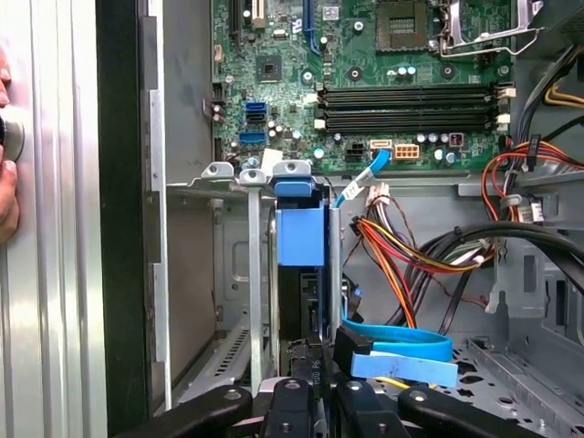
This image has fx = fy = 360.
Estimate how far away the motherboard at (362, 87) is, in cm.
28.7
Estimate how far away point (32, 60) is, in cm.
33.8
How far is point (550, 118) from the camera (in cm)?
29.7
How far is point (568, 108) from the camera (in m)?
0.29
